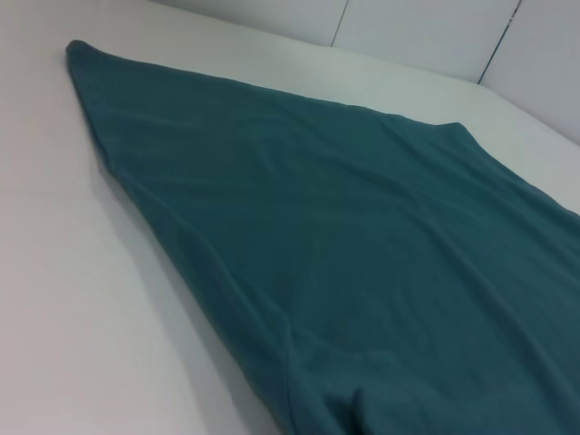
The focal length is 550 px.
- Looking at this photo, is the spot at (14, 263) or the shirt at (362, 235) farther from where the picture was taken? Format: JSON
- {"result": "shirt at (362, 235)"}
- Check which of the spot at (410, 246) and the spot at (575, 108) is farther from the camera. Format: JSON
- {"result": "spot at (575, 108)"}
- How far from the camera would you say the spot at (29, 378) is (centimetres)? Format: JSON
- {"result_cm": 22.8}
- Please report the distance between the lens and the spot at (79, 246). Report lengths in centimetres. Format: JSON
- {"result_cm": 30.9}
